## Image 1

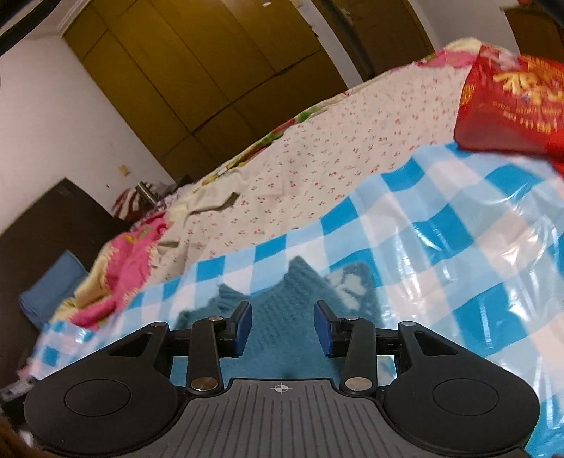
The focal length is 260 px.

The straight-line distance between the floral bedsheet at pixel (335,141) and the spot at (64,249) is 1.218 meters.
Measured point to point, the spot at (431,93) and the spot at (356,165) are 0.301 meters apart.
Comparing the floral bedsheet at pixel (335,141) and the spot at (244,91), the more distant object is the spot at (244,91).
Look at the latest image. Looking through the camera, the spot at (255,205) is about 0.499 meters away.
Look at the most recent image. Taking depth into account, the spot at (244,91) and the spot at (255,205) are 1.640 meters apart.
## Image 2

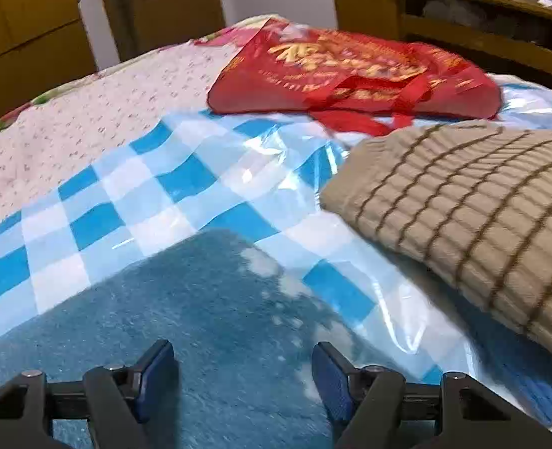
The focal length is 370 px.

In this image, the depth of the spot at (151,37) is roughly 2.305 meters.
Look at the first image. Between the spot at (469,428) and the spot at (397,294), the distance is 0.209 meters.
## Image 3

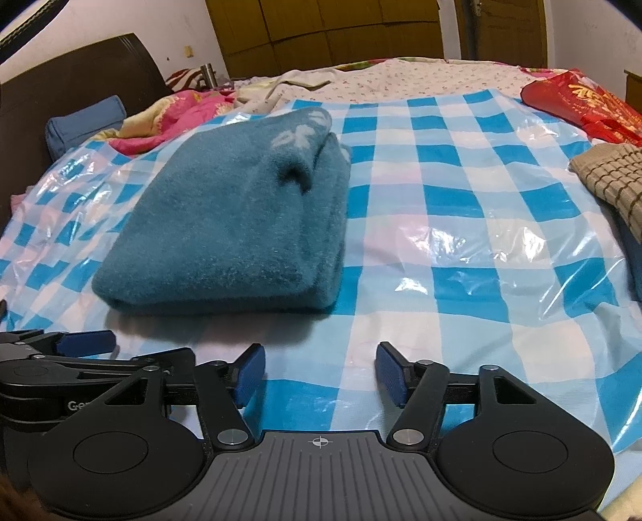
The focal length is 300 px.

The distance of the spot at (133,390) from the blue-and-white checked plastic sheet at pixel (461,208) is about 0.280 meters.
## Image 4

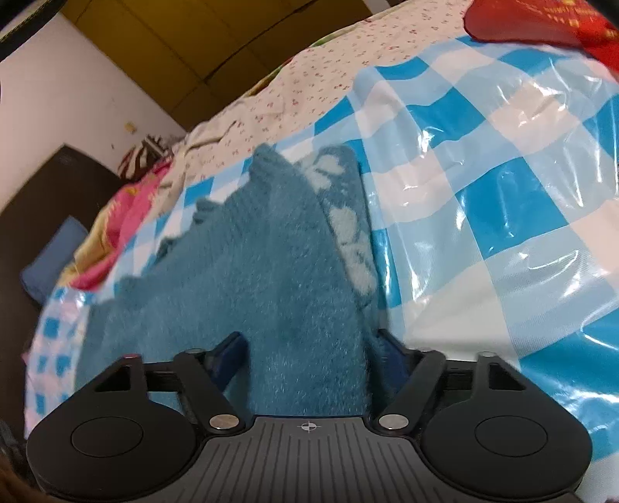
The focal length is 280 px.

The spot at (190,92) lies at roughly 1.742 meters from the camera.
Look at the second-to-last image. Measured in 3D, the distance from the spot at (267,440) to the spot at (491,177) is 0.339 meters.
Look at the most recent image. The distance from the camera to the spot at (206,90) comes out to 1.739 meters.
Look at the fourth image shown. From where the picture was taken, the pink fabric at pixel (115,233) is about 0.715 meters away.
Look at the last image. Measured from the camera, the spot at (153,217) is 0.482 meters away.
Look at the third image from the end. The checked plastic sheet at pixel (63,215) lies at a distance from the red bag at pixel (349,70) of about 0.434 meters.
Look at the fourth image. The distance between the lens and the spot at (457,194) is 0.158 meters.
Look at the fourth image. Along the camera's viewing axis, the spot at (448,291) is 0.133 meters out.
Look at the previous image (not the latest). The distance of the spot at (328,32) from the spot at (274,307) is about 2.246 meters.
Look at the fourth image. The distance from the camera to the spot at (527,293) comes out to 0.104 meters.
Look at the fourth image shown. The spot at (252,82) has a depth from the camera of 1.719 meters.
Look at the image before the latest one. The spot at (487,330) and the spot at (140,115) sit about 0.997 meters from each other.
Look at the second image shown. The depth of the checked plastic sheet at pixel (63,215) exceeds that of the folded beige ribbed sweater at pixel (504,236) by 0.195 meters.
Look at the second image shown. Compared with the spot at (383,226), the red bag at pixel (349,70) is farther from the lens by 0.253 meters.
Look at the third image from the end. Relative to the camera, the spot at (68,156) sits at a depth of 0.544 meters.
